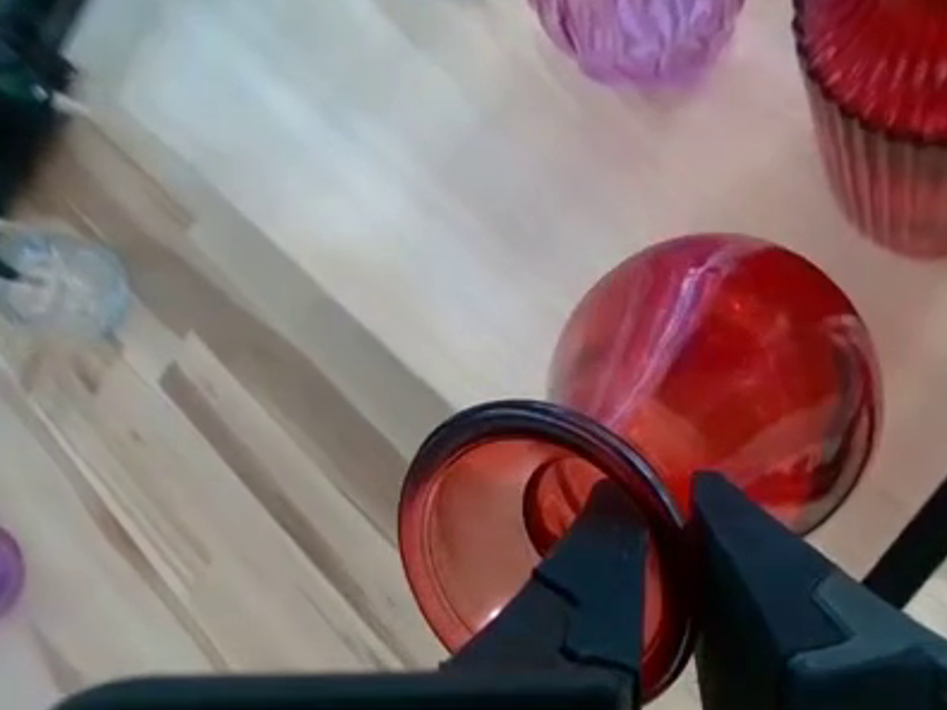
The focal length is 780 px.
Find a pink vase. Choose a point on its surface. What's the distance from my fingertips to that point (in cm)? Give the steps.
Where the fingertips would meet: at (661, 510), depth: about 10.9 cm
Pink vase: at (634, 3), depth: about 19.5 cm
Ahead = object depth - fingertip depth = 19.5 - 10.9 = 8.6 cm
Right of the fingertips: about 0.2 cm
Down from the fingertips: about -11.3 cm
Distance = sqrt(ahead^2 + right^2 + down^2) = sqrt(8.6^2 + 0.2^2 + (-11.3)^2) = 14.2 cm
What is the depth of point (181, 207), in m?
0.518
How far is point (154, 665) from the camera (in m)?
0.491
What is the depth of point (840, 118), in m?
0.145
